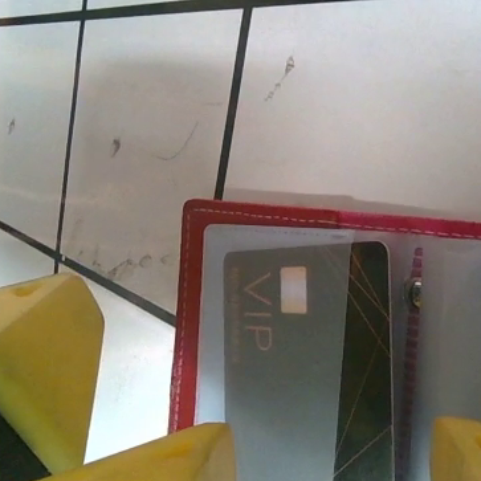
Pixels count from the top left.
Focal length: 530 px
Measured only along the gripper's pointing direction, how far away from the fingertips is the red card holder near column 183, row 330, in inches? ~2.5 in
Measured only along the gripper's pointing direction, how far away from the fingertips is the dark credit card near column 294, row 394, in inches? ~1.2 in
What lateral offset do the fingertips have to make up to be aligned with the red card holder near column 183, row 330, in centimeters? left by 4.3 cm
